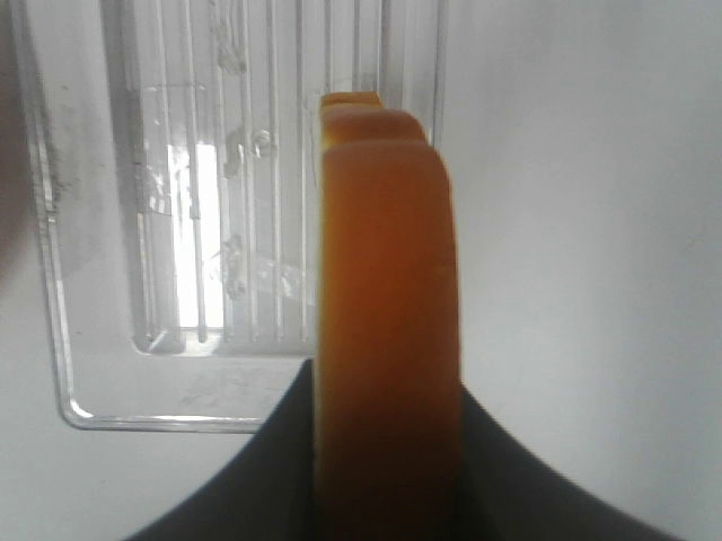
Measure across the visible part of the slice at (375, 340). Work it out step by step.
Actual size ≈ 1.8 cm
Opposite edges: (319, 340), (457, 340)
Size in the image = 457 − 319 = 138 px
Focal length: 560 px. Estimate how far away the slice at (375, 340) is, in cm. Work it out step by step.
Depth = focal length × actual size ÷ size in the image = 560 × 1.8 ÷ 138 = 7.3 cm
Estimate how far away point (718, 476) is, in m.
0.273
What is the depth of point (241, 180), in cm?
23.5
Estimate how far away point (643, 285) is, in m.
0.250
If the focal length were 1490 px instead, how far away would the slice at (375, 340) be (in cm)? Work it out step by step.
Depth = focal length × actual size ÷ size in the image = 1490 × 1.8 ÷ 138 = 19.4 cm
